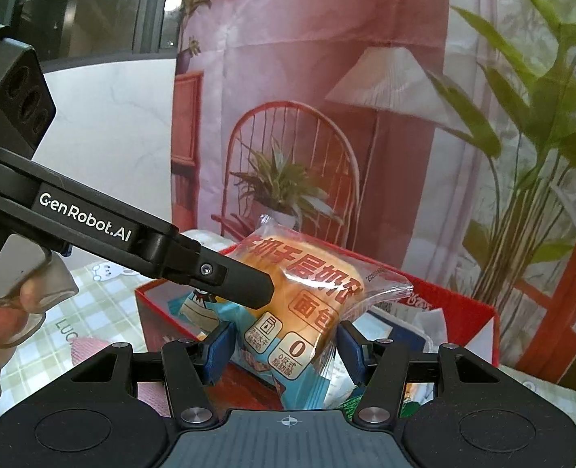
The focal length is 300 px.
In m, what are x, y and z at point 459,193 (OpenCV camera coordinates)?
(0.277, -0.069, 0.432)

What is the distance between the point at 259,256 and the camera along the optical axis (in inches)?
6.37

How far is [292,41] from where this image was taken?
0.576 meters

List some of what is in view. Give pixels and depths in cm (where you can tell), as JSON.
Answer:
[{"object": "bread pack", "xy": [300, 296], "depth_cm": 13.5}, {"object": "checked counter", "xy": [110, 292], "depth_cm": 43.3}, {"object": "box", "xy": [462, 309], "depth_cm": 29.3}, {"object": "pink cloth", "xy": [90, 349]}]

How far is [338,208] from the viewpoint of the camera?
0.605m

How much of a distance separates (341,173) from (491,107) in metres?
0.313

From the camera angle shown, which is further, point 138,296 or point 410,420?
point 138,296

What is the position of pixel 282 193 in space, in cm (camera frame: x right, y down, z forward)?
(-1.2, -9.4, 69.9)

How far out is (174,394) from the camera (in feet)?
0.199

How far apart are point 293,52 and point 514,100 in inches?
17.94

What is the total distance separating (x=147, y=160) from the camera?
42.68 inches

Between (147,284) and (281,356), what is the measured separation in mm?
186

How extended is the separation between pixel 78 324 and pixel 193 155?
0.683 metres

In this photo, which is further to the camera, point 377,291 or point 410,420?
point 377,291

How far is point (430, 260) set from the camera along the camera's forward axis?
493 mm

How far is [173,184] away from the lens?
103.9cm

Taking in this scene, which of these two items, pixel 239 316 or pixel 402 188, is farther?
pixel 402 188

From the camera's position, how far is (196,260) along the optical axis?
0.399 feet
